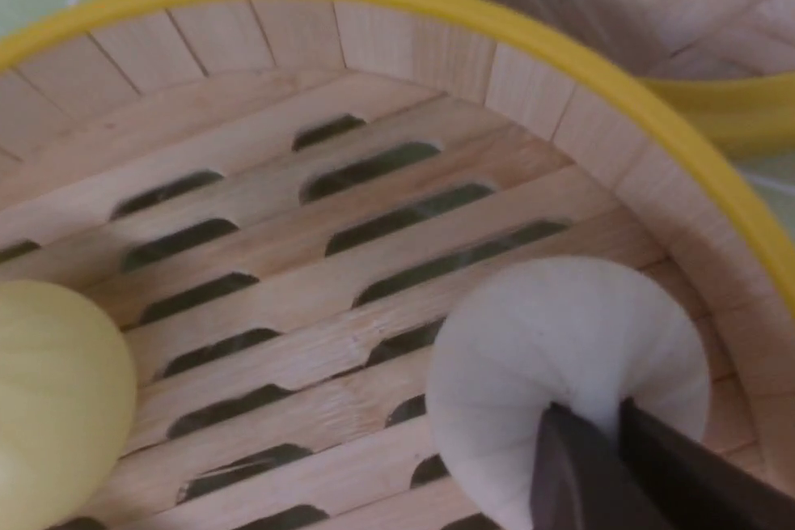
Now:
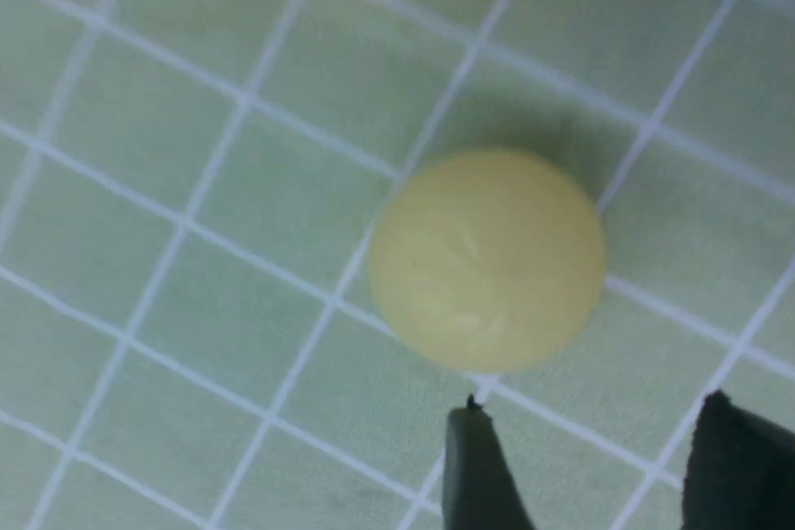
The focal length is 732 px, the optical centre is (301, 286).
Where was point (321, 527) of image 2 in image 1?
out of view
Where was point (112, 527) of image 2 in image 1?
out of view
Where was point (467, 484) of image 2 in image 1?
on the gripper
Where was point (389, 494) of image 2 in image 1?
out of view
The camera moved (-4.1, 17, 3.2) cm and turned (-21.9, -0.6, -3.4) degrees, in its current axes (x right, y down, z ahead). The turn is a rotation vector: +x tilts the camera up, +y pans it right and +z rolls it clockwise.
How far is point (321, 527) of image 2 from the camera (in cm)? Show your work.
In image 1: out of view, so can't triangulate
Depth ~ 21.2 cm
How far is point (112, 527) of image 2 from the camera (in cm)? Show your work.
In image 1: out of view, so can't triangulate
Depth ~ 22.3 cm
